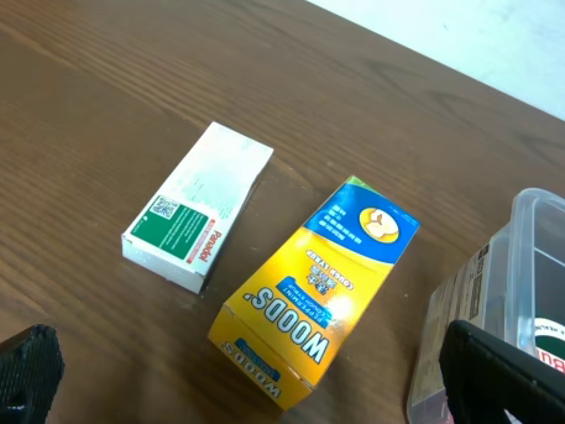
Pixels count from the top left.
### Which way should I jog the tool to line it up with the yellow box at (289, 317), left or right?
Right for the yellow box at (289, 317).

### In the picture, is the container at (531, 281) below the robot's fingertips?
No.

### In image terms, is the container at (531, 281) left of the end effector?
no

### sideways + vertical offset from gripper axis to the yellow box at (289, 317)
Move 24 mm right and 66 mm down.

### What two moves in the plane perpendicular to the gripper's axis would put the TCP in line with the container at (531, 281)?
Go 127 mm right and 35 mm down.

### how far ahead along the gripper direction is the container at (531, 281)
That'd be 71 mm.

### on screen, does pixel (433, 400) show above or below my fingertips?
Pixel (433, 400) appears below the fingertips in the image.

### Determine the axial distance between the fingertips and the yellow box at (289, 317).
Roughly 82 mm ahead of the tips.

